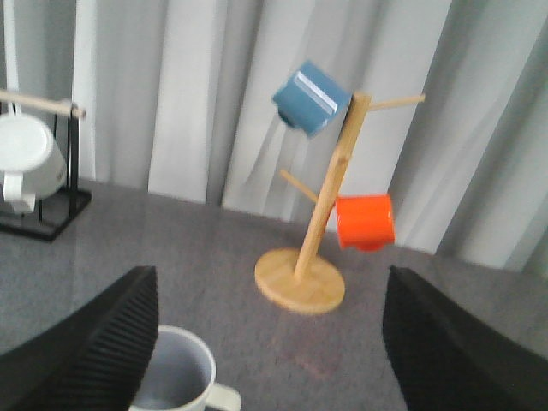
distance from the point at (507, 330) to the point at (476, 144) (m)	0.28
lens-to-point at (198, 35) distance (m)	0.62
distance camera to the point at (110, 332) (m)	0.08
